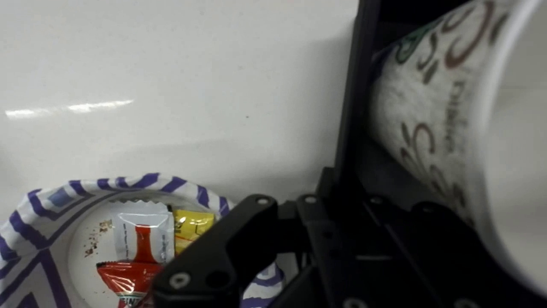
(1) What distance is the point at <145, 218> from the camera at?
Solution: about 0.18 meters
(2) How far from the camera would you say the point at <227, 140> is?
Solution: about 0.18 meters
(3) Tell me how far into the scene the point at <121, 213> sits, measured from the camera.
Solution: about 0.18 meters
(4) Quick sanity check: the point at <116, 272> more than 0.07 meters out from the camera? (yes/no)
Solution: yes
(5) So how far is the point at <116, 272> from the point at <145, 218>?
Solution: about 0.03 meters
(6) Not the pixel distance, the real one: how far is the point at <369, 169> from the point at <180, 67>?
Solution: about 0.12 meters
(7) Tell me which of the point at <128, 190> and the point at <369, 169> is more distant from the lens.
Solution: the point at <369, 169>
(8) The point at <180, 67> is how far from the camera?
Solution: about 0.17 meters
